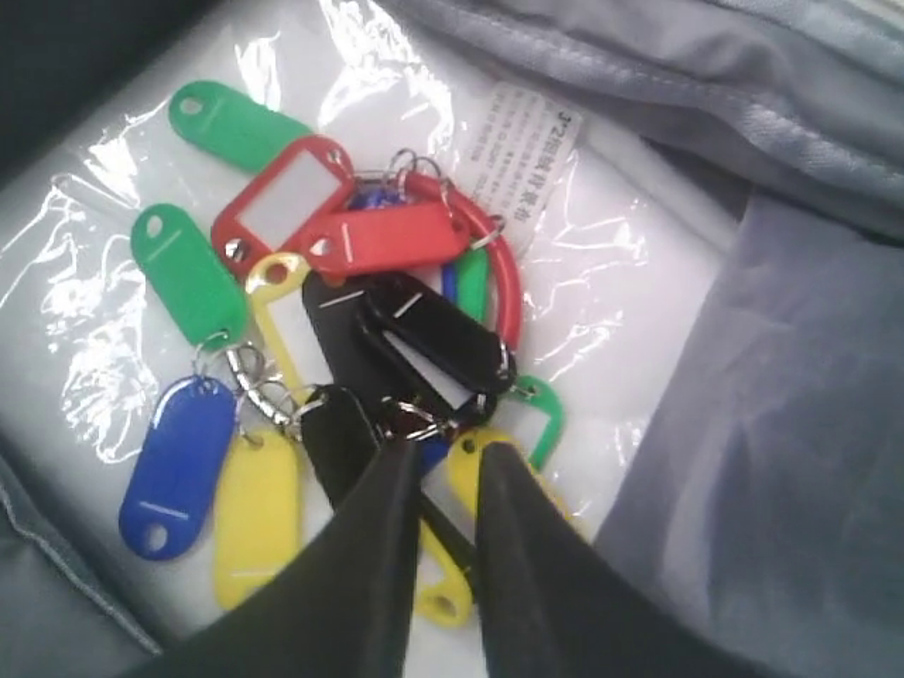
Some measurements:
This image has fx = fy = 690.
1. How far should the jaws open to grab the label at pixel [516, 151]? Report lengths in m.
0.029
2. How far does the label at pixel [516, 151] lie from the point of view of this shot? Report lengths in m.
0.206
